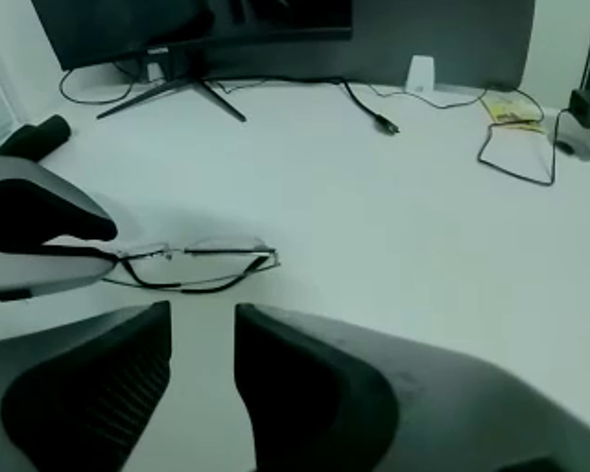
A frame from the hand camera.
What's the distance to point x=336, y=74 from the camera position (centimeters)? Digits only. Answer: 44.9
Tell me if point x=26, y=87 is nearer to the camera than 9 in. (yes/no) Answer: no
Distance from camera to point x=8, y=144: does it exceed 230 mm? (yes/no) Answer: yes
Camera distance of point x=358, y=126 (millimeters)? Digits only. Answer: 364
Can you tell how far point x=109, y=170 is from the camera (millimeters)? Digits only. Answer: 317
